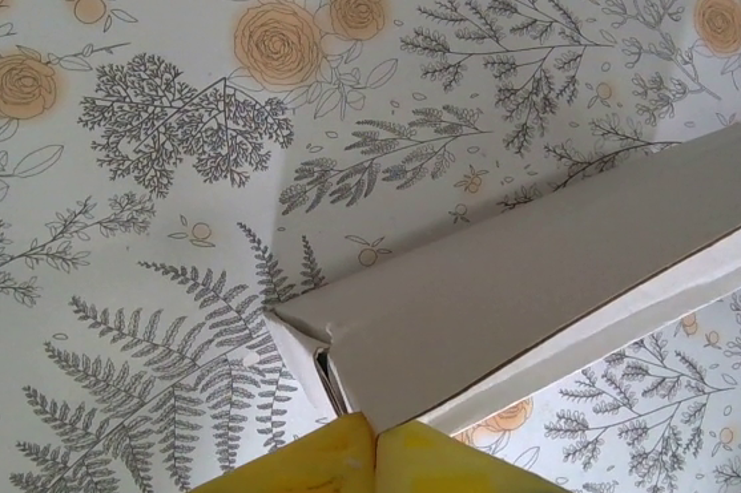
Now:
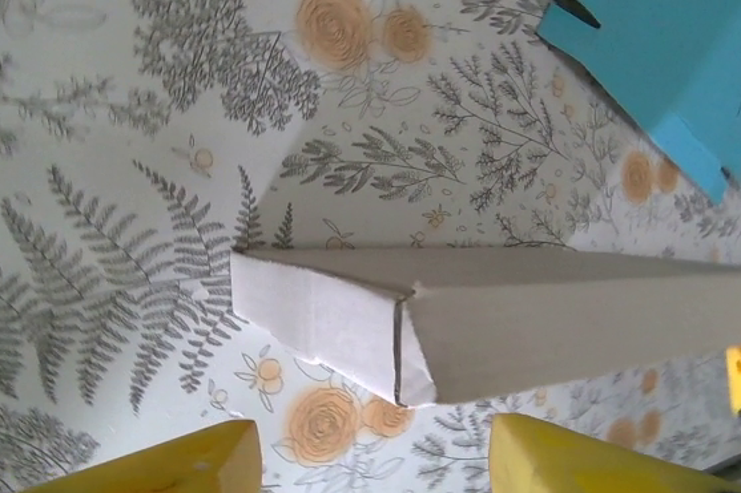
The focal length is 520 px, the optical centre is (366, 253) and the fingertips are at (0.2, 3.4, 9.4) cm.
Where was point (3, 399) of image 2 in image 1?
out of view
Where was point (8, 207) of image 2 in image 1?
[52, 349]
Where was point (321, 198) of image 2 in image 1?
[334, 217]
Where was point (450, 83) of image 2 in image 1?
[428, 34]
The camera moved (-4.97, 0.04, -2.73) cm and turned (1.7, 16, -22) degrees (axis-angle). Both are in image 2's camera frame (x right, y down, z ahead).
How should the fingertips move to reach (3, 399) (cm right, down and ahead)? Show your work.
In image 1: out of view, so can't triangulate
Estimated depth ≈ 18.9 cm
Right of the camera ≈ -13.4 cm
Down from the camera ≈ 5.4 cm
Offset = (right, down, depth) - fingertips = (-13.4, 5.4, 18.9) - (0.2, 3.4, 9.4) = (-13.6, 2.0, 9.5) cm
Would the fingertips close on that exact spot? no
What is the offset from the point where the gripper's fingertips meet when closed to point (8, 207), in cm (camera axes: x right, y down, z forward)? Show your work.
In image 1: (52, 349)
Lens distortion: small
Without the rotation = (52, 349) rotated by (-1.7, -16, 22) degrees = (-215, 201)
Parallax in x = -215 - 8 = -223 px
Pixels from centre = -215 - 366 = -581 px
Depth = (focal length · move right - pixels from centre · move ahead) / parallax = (520 · (-4.97) - (-581) · (-2.73)) / (-223) = (-2584.4 - 1586.13) / (-223) = -4170.53 / (-223) = 18.7 cm
Right of the camera = (x - centre x) · depth / focal length = (8 - 366) · 18.7 / 520 = -12.9 cm
Down from the camera = (y - centre y) · depth / focal length = (207 - 253) · 18.7 / 520 = -1.7 cm
Offset = (right, down, depth) - fingertips = (-12.9, -1.7, 18.7) - (0.2, 3.4, 9.4) = (-13.1, -5.1, 9.3) cm
Would the fingertips close on that exact spot? no
